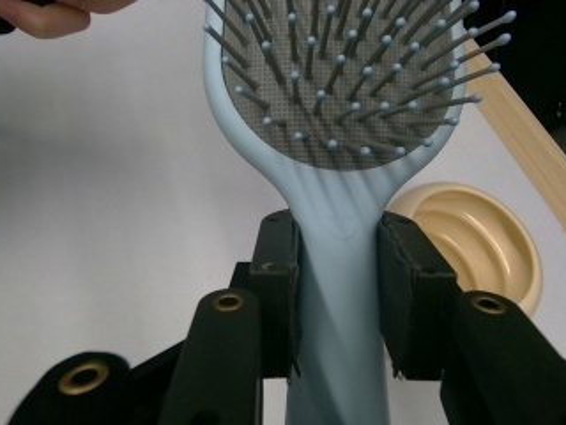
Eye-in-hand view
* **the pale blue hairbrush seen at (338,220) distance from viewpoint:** 84 millimetres.
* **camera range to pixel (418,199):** 229 millimetres.
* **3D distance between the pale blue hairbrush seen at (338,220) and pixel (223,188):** 257 millimetres.
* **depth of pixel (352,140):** 84 millimetres.
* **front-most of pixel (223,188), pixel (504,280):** Pixel (504,280).
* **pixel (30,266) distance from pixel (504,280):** 322 millimetres.
